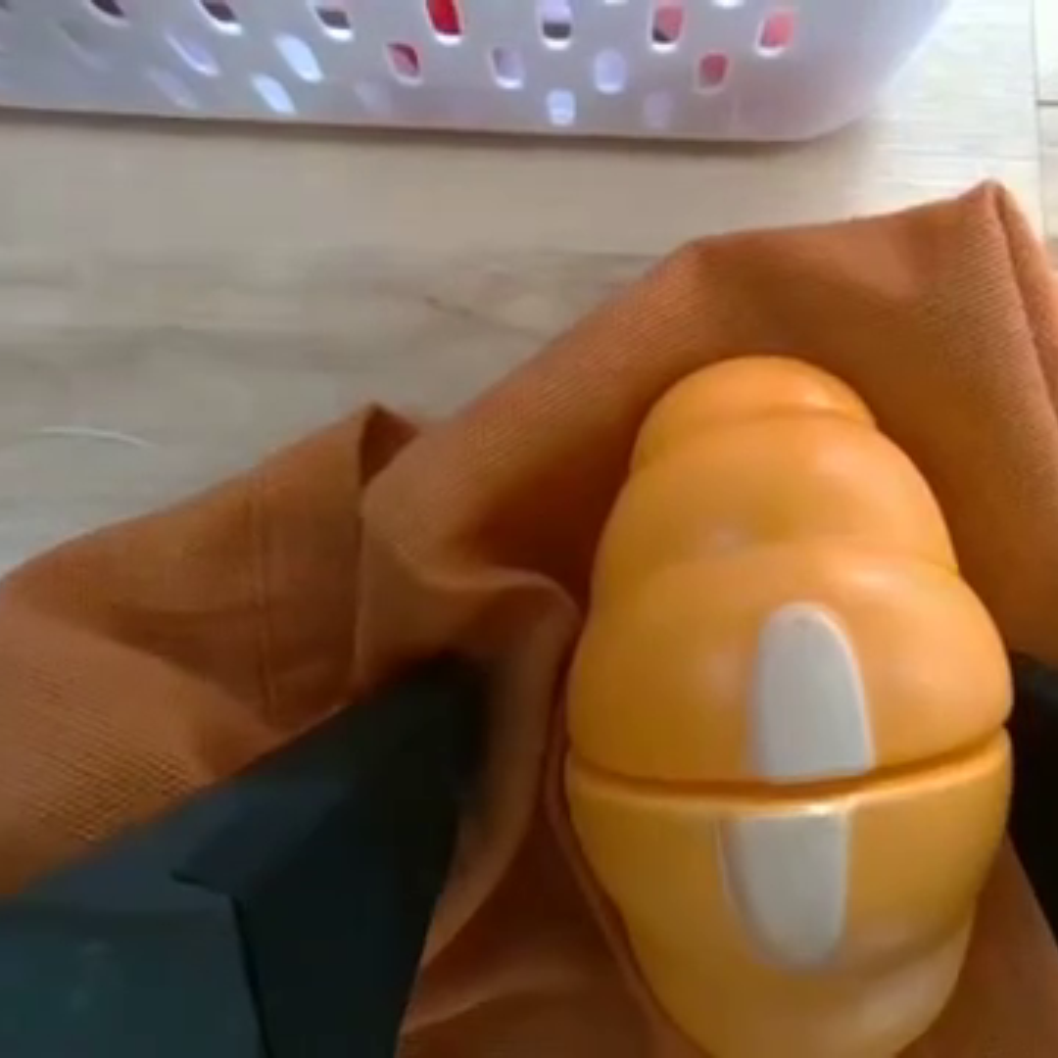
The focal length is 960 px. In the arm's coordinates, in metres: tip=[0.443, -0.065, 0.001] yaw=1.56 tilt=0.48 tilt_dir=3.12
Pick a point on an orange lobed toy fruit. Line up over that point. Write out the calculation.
Orange lobed toy fruit: pixel (783, 692)
Where the gripper would land: (742, 691)
Error right in the picture ≈ 0.000 m
Error up in the picture ≈ 0.001 m
Picture right, in the arm's axes = (cos(yaw), sin(yaw)) = (cos(1.56), sin(1.56)) = (0.011, 1.000)
Picture up, in the arm's axes = (-sin(yaw), cos(yaw)) = (-1.000, 0.011)
Move = error right × picture right + error up × picture up = 0.000 × (0.011, 1.000) + 0.001 × (-1.000, 0.011) = (-0.001, 0.000) m
Goal = tip + move = (0.443, -0.065) + (-0.001, 0.000) = (0.442, -0.065) m
Length of the move = √((-0.001)² + 0.000²) = 0.001 m
Already lined up (within 0.02 m)? 0.001 < 0.02, so yes
